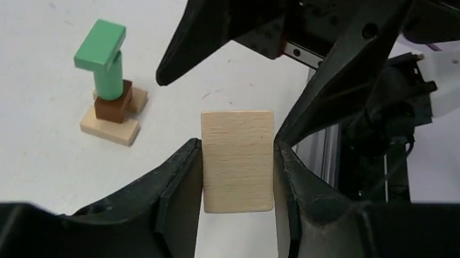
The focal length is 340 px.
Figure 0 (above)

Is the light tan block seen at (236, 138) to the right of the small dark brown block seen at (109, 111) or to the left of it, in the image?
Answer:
right
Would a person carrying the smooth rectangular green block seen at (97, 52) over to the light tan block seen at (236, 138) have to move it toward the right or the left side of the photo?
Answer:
right
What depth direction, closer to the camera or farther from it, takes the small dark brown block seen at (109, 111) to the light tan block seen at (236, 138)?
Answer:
closer
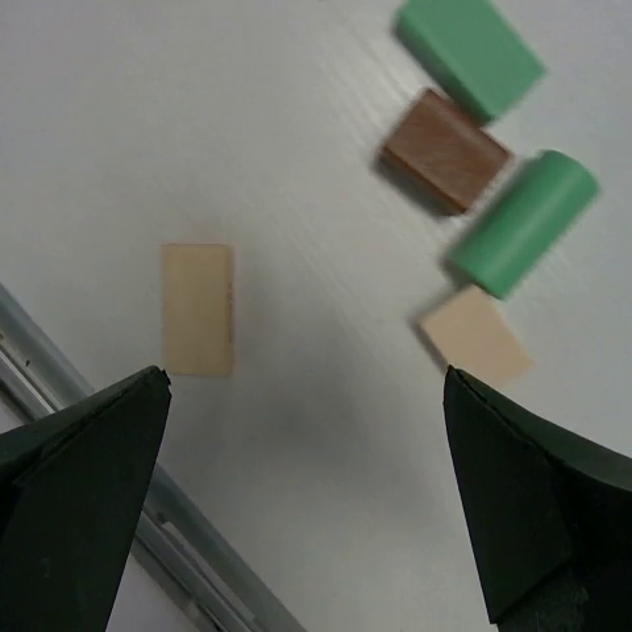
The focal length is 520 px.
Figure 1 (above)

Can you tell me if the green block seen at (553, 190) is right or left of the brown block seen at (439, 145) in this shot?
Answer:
right
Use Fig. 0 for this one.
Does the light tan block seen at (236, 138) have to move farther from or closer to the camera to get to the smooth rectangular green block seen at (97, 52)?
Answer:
farther
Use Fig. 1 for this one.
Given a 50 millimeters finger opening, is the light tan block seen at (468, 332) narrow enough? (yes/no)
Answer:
yes
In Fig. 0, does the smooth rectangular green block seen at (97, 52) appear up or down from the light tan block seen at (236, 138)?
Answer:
up
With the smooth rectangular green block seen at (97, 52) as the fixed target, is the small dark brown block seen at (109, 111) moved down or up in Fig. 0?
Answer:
up
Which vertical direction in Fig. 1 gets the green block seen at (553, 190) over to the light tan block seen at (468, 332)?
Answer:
down
